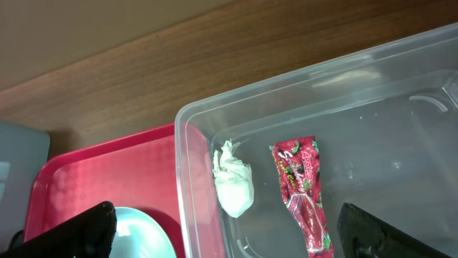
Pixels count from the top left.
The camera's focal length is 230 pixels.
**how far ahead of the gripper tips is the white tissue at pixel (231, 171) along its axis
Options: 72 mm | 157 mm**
157 mm

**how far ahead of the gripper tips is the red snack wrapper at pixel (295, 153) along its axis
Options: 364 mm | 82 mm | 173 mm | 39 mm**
173 mm

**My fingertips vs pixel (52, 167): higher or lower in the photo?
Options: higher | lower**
lower

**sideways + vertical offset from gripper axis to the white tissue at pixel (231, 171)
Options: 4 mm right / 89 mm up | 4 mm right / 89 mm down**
4 mm right / 89 mm down

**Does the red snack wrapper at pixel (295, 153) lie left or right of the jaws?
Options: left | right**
right

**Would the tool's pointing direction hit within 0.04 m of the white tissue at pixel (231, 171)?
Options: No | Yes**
No

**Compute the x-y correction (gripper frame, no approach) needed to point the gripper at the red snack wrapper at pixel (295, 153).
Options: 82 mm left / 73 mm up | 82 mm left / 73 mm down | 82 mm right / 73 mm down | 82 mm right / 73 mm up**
82 mm right / 73 mm down

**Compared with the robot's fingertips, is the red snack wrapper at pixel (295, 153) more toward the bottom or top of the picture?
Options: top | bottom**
top

